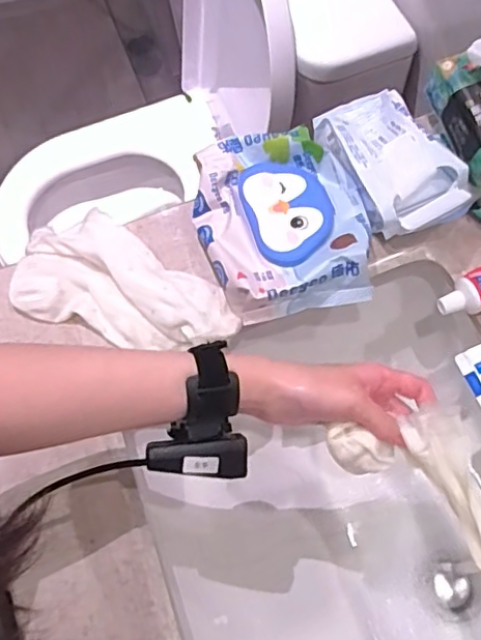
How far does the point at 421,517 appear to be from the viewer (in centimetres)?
60.8

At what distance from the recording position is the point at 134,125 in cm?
123.8

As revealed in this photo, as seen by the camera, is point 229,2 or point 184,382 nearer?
point 184,382

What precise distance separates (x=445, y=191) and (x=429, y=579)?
1.221 feet

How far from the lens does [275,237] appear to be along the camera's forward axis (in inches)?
19.56

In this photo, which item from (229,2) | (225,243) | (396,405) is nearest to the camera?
(396,405)

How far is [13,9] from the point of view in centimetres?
147.6

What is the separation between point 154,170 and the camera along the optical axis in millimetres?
1262

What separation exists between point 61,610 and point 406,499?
339mm

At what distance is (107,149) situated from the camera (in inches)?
48.72

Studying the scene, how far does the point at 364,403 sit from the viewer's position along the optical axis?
41.1 centimetres

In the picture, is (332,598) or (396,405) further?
(332,598)

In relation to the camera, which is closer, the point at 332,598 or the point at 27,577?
the point at 27,577

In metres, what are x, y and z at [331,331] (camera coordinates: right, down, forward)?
(0.091, 0.011, 0.599)

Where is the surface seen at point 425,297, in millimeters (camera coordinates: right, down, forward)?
(187, -23, 596)

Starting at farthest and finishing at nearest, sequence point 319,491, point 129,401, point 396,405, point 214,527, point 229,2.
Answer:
point 229,2 → point 319,491 → point 214,527 → point 396,405 → point 129,401

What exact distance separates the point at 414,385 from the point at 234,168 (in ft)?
0.81

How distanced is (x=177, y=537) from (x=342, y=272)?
27.0 centimetres

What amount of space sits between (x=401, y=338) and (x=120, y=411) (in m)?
0.34

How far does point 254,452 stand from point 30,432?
0.981 ft

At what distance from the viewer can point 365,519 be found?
2.019ft

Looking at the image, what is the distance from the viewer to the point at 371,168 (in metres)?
0.52

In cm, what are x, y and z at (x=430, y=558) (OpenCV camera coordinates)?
(18.6, 23.1, 59.8)
